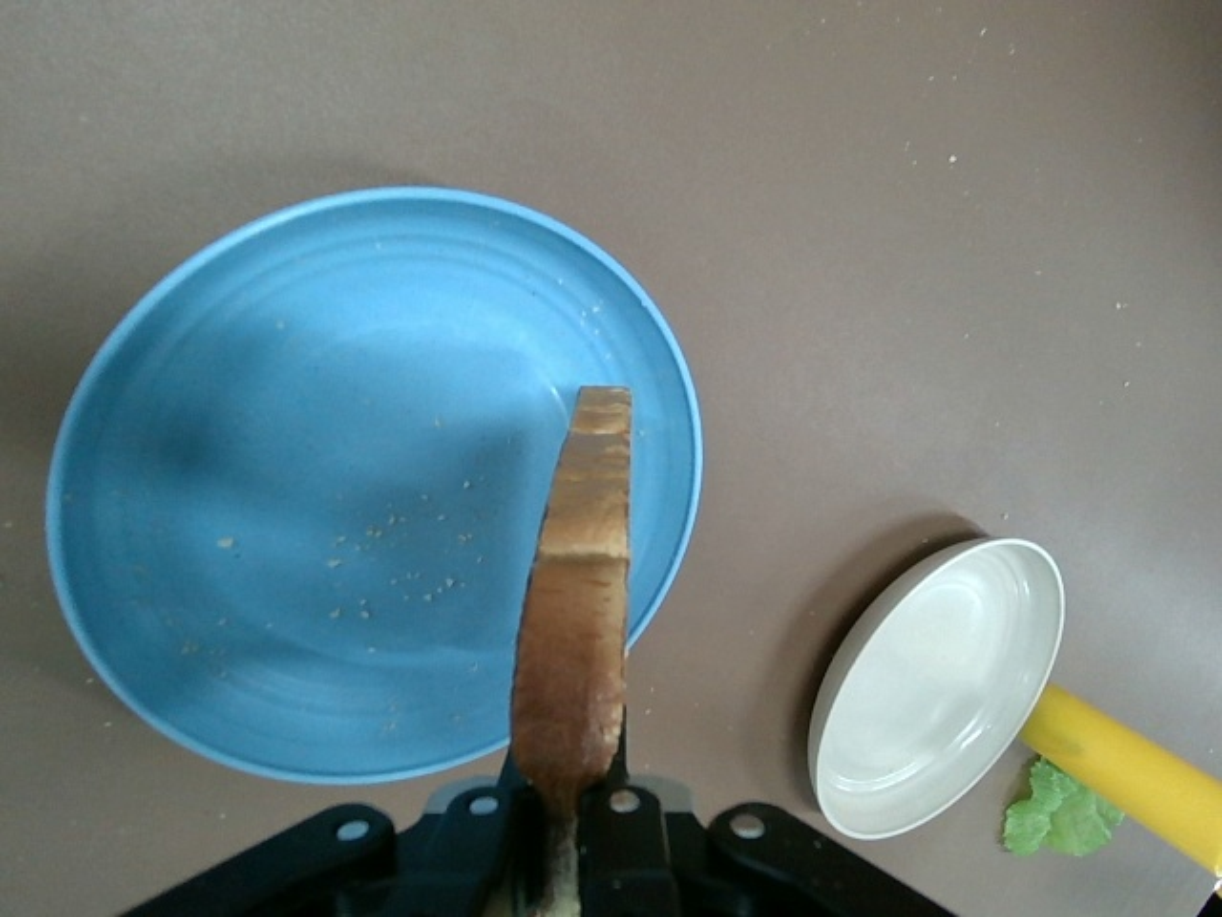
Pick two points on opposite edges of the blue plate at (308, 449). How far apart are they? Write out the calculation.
Actual size ≈ 19.0 cm
Edges: (113, 687), (630, 275)
Size in pixels = √((630 - 113)² + (687 - 275)²) = 661 px
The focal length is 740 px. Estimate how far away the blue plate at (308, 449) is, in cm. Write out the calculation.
Distance = focal length × actual size / size in pixels = 740 × 19.0 / 661 = 21.3 cm
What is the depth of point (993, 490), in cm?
42.5
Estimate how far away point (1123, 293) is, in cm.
41.9
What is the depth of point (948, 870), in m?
0.574
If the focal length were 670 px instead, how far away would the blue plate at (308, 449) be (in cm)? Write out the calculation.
Distance = focal length × actual size / size in pixels = 670 × 19.0 / 661 = 19.3 cm
